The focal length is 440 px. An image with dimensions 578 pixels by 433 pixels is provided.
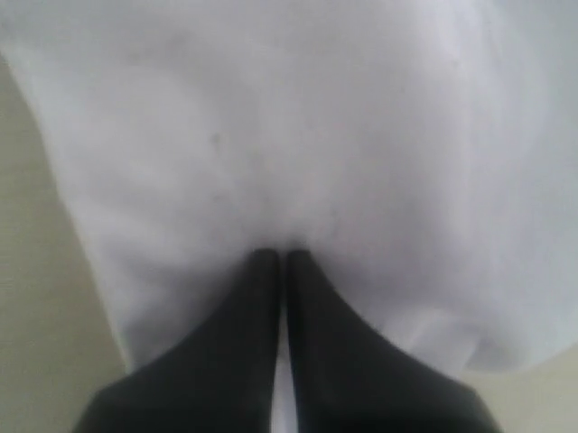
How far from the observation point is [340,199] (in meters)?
0.135

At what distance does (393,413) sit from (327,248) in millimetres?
85

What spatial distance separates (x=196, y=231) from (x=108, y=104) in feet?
0.130

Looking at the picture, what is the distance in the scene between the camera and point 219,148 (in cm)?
12.3

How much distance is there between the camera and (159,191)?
11.9 cm

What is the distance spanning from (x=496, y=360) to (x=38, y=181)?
15.6cm

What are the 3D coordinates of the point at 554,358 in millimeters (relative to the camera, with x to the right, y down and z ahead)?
(102, 62, 172)

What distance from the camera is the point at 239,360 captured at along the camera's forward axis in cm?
6.8

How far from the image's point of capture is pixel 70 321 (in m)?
0.115

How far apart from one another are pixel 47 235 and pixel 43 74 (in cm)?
4.0

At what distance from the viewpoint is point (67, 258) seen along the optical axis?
0.114 m

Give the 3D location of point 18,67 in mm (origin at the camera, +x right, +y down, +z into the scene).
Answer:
(-65, -31, 108)

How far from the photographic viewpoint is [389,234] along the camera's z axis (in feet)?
0.459

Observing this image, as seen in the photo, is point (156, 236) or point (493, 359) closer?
point (156, 236)

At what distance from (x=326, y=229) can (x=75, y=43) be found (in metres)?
0.083

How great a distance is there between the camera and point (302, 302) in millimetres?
90

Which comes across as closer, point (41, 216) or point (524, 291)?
point (41, 216)

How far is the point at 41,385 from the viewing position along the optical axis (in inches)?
4.46

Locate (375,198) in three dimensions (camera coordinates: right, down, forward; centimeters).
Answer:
(2.7, 0.0, 13.7)

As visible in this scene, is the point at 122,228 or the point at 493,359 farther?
the point at 493,359
